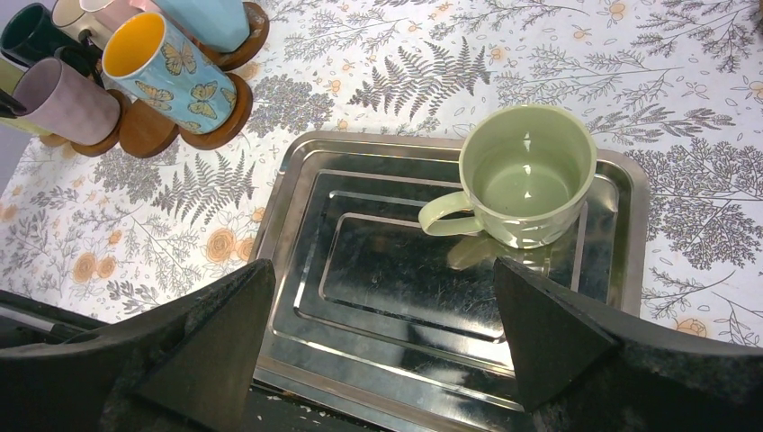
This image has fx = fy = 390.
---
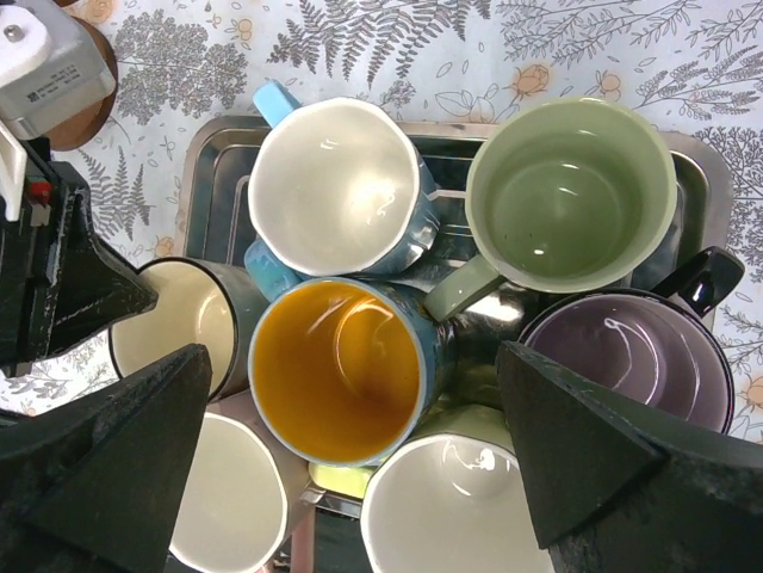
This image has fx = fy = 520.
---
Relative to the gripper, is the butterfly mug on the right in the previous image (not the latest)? No
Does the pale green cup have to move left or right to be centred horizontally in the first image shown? Left
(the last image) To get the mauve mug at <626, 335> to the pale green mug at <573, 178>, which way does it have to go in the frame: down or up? Up
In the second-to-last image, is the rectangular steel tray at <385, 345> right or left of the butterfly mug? Right
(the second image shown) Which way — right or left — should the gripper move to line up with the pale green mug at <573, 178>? Right
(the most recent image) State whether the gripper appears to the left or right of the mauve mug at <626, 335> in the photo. Left
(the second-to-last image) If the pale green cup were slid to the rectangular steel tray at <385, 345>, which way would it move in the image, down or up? Down
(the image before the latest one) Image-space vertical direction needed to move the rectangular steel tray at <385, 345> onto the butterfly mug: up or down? Up
